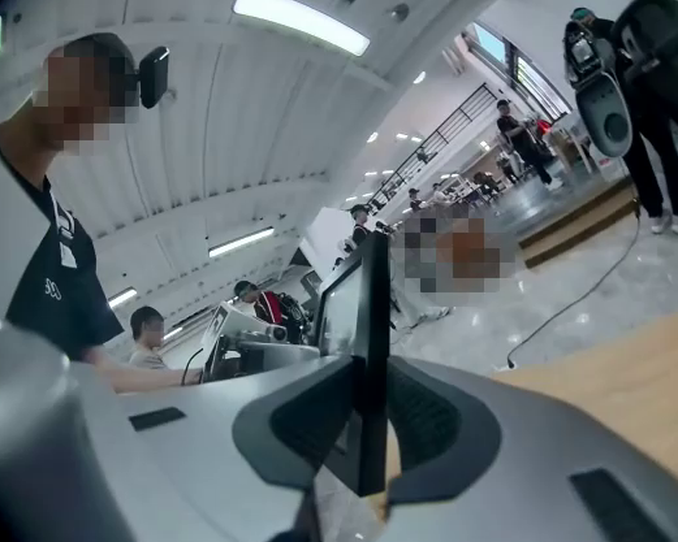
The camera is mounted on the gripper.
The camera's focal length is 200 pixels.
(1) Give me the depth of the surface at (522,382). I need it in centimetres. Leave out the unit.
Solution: 34.9
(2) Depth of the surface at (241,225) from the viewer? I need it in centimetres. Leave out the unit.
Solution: 317.8
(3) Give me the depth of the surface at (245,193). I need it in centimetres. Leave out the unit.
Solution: 246.9
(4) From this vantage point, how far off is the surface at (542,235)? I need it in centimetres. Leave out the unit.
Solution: 134.2
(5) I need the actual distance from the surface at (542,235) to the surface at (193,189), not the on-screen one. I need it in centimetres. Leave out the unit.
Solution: 378.1
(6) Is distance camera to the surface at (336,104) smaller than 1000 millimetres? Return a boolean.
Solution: false
